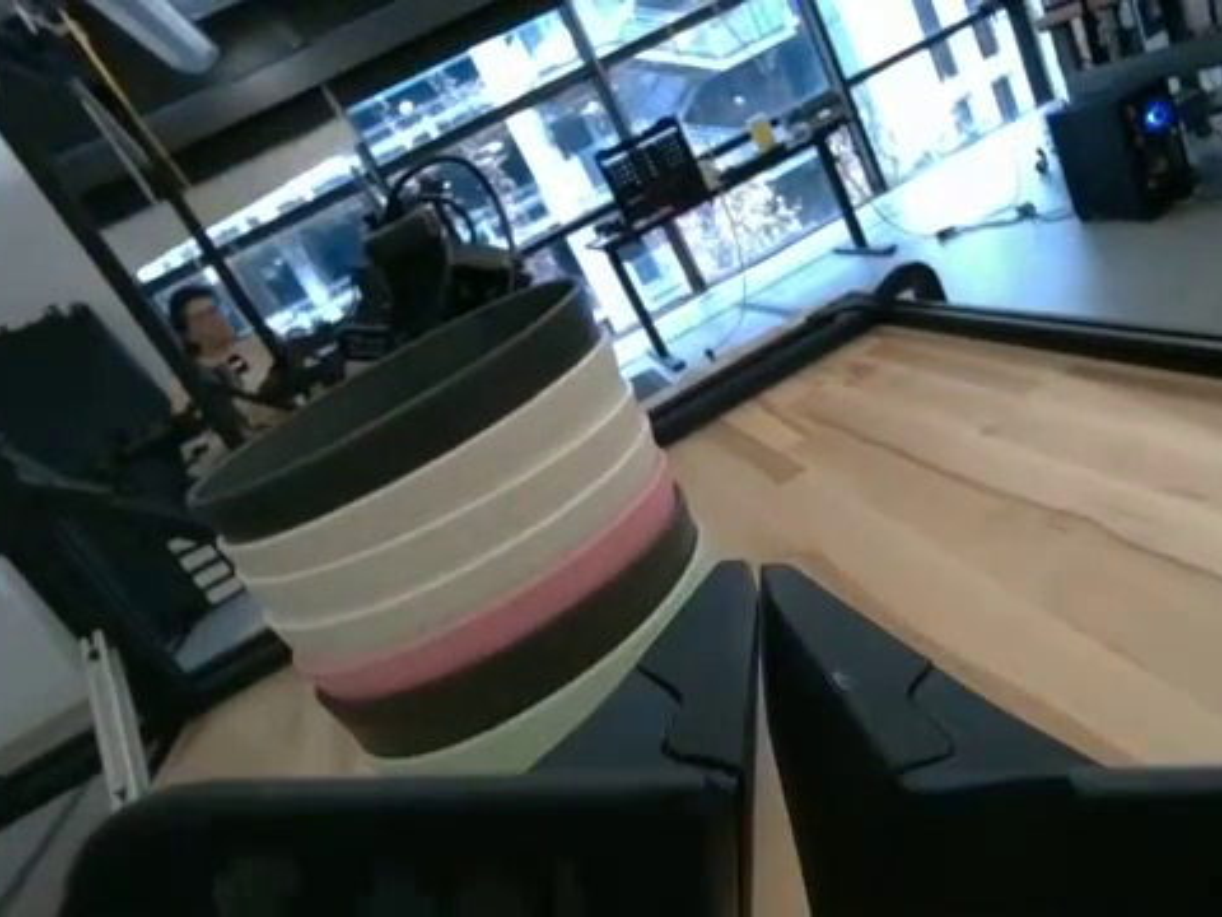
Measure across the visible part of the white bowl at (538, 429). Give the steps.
Real span ≈ 12.3 cm
Edges: (249, 575), (620, 378)
Span in the image = √((620 − 249)² + (575 − 378)²) = 420 px
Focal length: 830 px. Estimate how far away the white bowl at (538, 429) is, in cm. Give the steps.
Depth = focal length × real span ÷ span in the image = 830 × 12.3 ÷ 420 = 24.3 cm
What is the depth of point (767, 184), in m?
4.562
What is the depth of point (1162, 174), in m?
3.360
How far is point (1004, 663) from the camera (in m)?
0.339
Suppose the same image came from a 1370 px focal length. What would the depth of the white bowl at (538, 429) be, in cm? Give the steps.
Depth = focal length × real span ÷ span in the image = 1370 × 12.3 ÷ 420 = 40.1 cm
